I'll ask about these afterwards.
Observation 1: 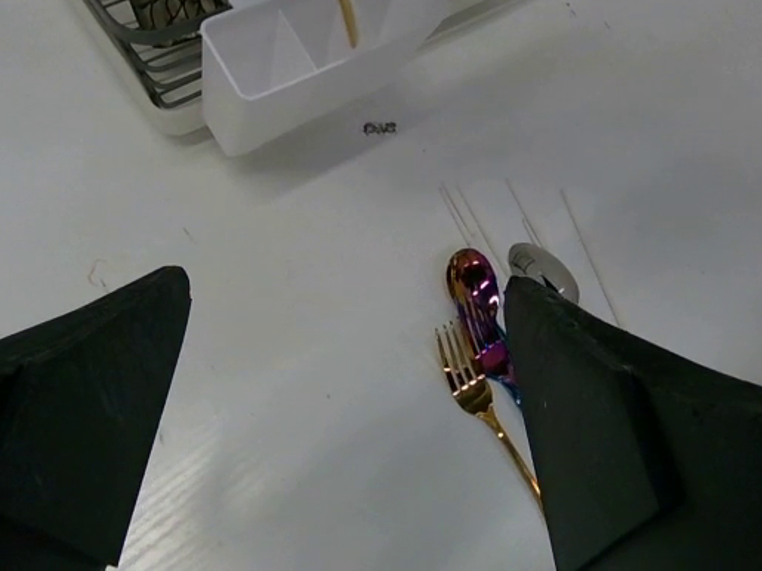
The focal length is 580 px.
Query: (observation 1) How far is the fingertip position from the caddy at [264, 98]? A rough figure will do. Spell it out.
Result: seven inches
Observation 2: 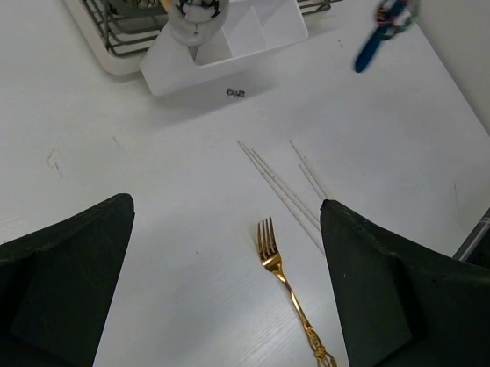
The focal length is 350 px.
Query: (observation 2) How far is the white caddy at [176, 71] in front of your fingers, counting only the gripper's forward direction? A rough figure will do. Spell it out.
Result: seven inches
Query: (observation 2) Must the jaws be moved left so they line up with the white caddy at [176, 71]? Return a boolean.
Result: true
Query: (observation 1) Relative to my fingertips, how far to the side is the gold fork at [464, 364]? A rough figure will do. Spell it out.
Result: right by three inches
